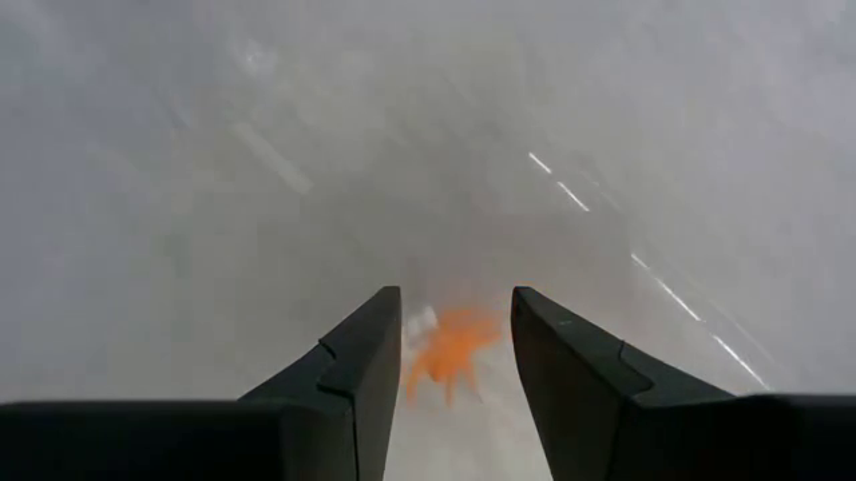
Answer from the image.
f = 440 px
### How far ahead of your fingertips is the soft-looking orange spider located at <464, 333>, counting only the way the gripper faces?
0.017 metres

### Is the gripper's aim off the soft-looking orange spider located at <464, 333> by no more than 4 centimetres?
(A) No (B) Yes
(B) Yes

